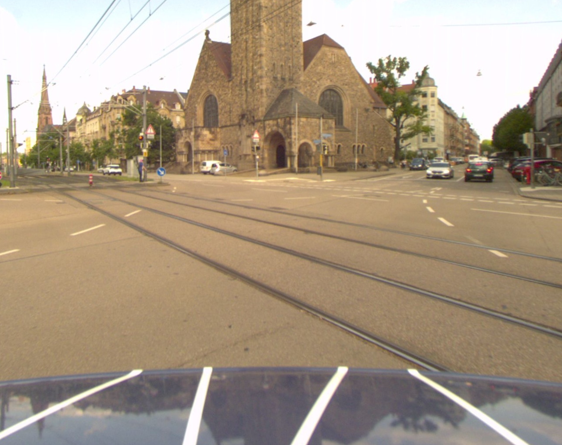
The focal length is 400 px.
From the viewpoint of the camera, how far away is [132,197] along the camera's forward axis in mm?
18051

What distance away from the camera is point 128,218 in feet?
36.7

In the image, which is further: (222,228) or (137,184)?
(137,184)

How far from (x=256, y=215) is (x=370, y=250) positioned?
554 centimetres

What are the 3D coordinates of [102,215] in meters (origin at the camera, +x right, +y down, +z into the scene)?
(-5.61, -0.15, 11.69)

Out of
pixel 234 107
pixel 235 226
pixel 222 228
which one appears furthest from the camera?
pixel 234 107

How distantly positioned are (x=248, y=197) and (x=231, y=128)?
40.4 metres

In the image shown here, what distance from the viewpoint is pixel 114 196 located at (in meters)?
18.4

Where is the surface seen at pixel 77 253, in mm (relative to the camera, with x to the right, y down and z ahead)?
(-3816, 607, 7001)

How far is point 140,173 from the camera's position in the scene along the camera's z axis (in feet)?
110

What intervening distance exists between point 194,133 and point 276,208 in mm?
44815

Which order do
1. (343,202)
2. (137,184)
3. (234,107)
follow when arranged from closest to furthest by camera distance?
(343,202) → (137,184) → (234,107)

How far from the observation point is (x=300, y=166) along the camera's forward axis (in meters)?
54.4

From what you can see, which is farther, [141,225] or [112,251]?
[141,225]

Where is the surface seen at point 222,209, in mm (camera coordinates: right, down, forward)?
(-2306, -471, 14685)

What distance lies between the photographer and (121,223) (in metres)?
10.4

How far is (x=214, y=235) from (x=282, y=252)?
234 cm

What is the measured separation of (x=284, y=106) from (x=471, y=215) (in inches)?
1446

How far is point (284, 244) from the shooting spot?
8926mm

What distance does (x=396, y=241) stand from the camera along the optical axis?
9561 millimetres

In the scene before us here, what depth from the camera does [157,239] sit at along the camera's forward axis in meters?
8.47

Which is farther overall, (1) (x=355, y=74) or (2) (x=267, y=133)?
(1) (x=355, y=74)

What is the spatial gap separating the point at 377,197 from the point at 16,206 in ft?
55.5
